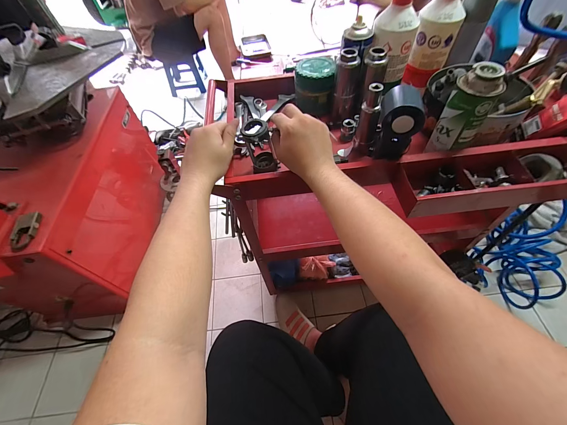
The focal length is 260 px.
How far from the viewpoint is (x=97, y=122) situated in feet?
3.11

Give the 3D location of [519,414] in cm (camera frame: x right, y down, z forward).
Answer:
(13.8, 11.8, 15.2)

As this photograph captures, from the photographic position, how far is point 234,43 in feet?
7.49

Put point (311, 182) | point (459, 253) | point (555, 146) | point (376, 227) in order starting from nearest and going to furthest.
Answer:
1. point (376, 227)
2. point (311, 182)
3. point (555, 146)
4. point (459, 253)

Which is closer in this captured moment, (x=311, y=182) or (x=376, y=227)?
(x=376, y=227)

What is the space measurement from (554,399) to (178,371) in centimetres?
24.4

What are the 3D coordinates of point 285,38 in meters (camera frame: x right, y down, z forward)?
(0.017, -1.434, 2.147)

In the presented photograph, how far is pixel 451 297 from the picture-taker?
0.676ft

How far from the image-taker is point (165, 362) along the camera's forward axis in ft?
0.67

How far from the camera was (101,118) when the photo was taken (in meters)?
0.96

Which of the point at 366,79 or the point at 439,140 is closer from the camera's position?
the point at 439,140

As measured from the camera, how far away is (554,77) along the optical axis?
0.46 m

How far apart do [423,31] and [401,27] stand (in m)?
0.09

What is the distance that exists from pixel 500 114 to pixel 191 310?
626 millimetres

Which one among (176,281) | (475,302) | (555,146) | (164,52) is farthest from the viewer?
(164,52)

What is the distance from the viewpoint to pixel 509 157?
468 mm

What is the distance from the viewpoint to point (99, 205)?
135.4cm

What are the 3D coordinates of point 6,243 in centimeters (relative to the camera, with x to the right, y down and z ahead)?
(-70.8, 7.9, 66.6)

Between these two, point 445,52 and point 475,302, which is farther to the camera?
point 445,52

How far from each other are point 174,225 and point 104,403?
182 millimetres

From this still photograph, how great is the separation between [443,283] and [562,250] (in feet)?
4.54

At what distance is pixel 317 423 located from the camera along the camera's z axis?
1.529 ft

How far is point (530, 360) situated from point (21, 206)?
1.05 metres
